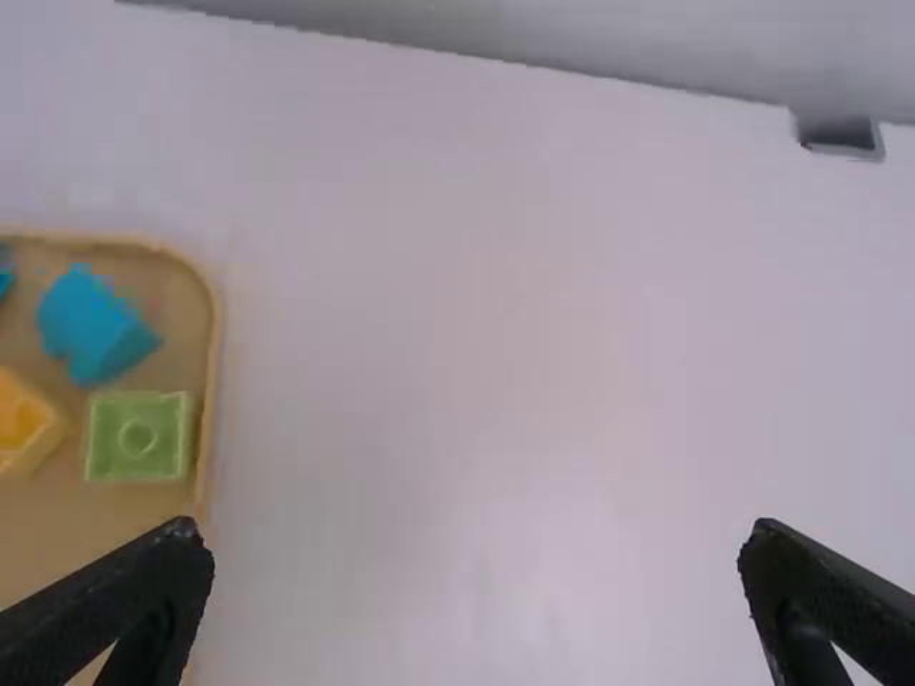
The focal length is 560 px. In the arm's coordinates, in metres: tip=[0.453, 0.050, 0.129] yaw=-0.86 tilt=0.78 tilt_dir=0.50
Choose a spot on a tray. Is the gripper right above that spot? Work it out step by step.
Tray: at (210, 356)
Where the gripper would land: (399, 532)
Error right in the picture ≈ -0.083 m
Error up in the picture ≈ 0.072 m
Picture right, in the arm's axes = (cos(yaw), sin(yaw)) = (cos(-0.86), sin(-0.86)) = (0.652, -0.758)
Picture up, in the arm's axes = (-sin(yaw), cos(yaw)) = (0.758, 0.652)
Move = error right × picture right + error up × picture up = -0.083 × (0.652, -0.758) + 0.072 × (0.758, 0.652) = (0.000, 0.110) m
New position = tip + move = (0.453, 0.050) + (0.000, 0.110) = (0.453, 0.160) m
Length of the move = √(0.000² + 0.110²) = 0.110 m
Lined up (within 0.02 m)? 0.110 ≥ 0.02, so no
